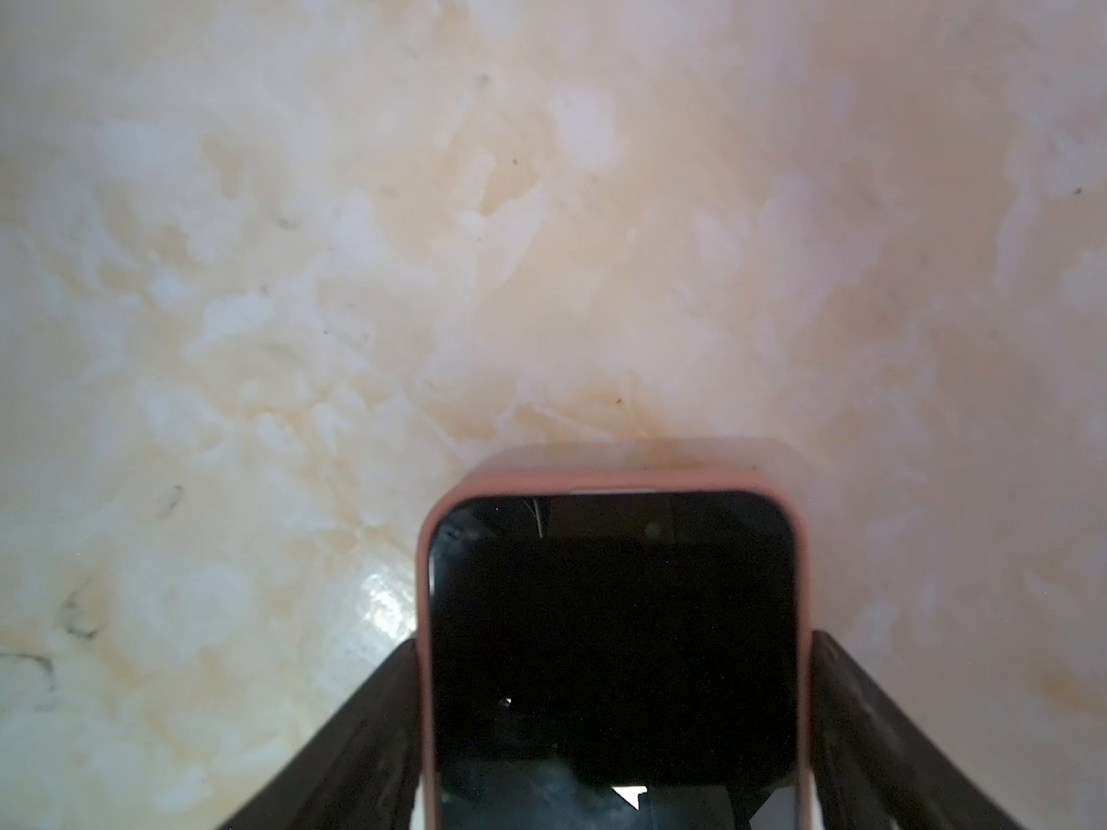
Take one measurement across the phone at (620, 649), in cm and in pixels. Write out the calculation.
True size ≈ 7.1 cm
Edges: (418, 649), (808, 649)
Size in pixels = 808 − 418 = 390 px
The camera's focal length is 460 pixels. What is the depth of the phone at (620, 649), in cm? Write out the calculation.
Depth = focal length × true size / size in pixels = 460 × 7.1 / 390 = 8.4 cm
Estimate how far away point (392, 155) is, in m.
0.095
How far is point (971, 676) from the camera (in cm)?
10.3
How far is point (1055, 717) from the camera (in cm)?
10.4
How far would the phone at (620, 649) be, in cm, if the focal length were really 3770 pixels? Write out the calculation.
Depth = focal length × true size / size in pixels = 3770 × 7.1 / 390 = 68.6 cm
